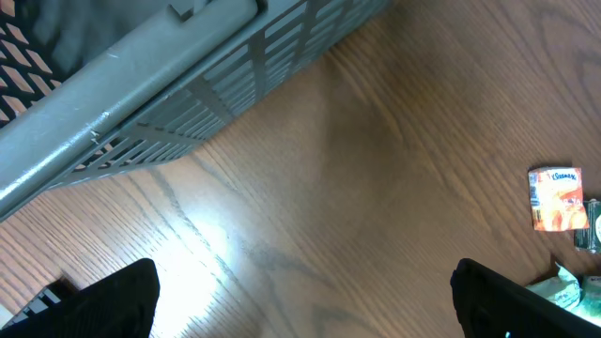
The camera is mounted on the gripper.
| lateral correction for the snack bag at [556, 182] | Right |
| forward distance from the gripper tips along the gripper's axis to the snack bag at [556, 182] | 24cm |
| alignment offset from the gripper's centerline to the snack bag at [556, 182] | Right 30cm and down 10cm |
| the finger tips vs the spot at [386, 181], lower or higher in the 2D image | Lower |
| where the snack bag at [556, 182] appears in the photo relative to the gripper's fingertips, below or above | Above |
